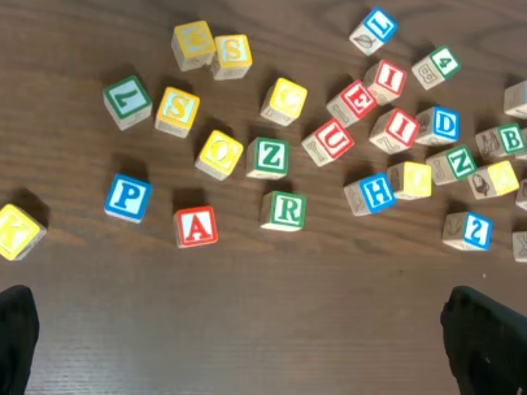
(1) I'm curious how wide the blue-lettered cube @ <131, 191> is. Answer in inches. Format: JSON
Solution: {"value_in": 1.2}
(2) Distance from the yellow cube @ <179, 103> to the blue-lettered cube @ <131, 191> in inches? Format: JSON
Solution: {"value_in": 3.3}
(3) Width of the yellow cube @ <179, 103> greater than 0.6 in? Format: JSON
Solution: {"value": true}
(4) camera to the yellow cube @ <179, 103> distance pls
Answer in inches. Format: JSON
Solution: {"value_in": 13.9}
